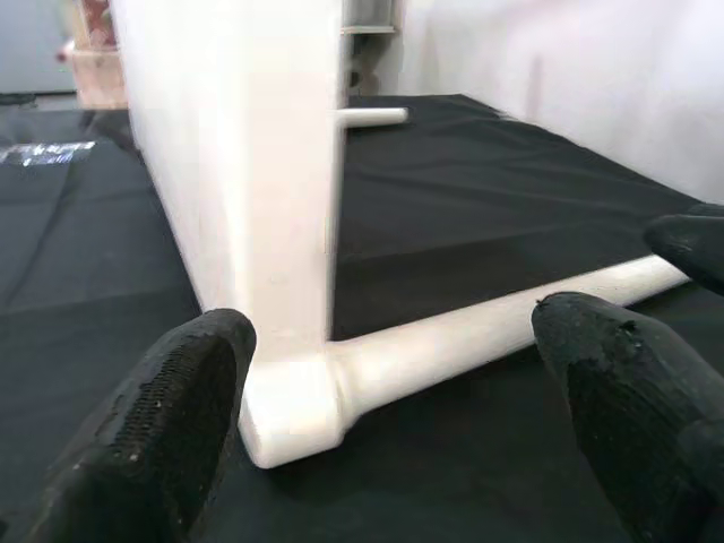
> How far into the scene is point (327, 508), counting from the camera?
20.2 cm.
> How much is the distance from point (507, 513) to point (123, 154)?
57.4 cm.
> I need the actual distance from point (240, 378) to point (327, 508), not the on-screen one.
13.9 cm.
> Distance of point (71, 281) from the lens?
33.9 cm.
> Camera distance of point (507, 513)?
20.7 cm.
> Ranking point (240, 378) and point (531, 203) by distance from the camera, which comes out farther?
Point (531, 203).
> what depth is point (635, 339) at
7.1 cm.
> How far back from the lens is point (123, 154)?
56.4 cm.
